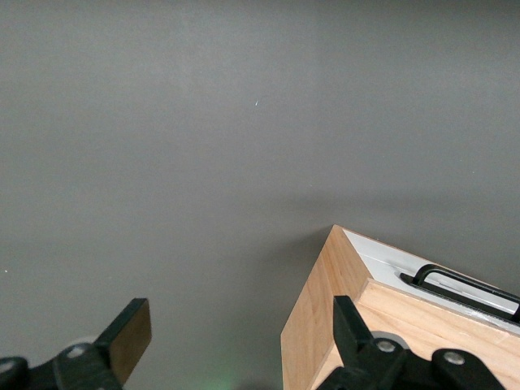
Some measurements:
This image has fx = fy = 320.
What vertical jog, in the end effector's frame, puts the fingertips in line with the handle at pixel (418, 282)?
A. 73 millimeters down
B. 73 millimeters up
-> A.
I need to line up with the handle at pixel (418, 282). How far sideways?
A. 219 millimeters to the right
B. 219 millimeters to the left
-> A.
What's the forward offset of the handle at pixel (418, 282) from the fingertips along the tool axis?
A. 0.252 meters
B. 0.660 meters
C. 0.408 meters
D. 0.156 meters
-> A.
